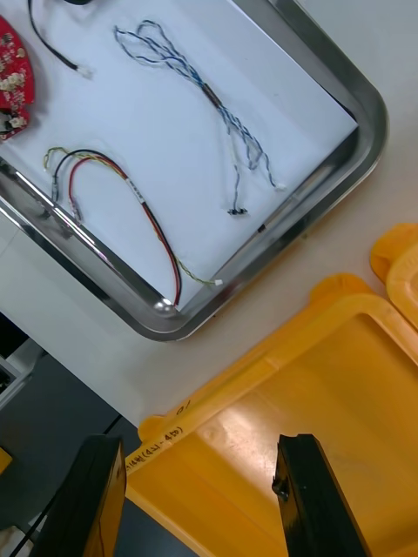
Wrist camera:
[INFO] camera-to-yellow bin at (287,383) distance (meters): 0.338
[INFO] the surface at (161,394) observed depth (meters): 0.374
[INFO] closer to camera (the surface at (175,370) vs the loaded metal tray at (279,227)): loaded metal tray at (279,227)
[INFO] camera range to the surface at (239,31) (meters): 0.242
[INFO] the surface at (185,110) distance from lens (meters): 0.266
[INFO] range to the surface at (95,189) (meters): 0.301
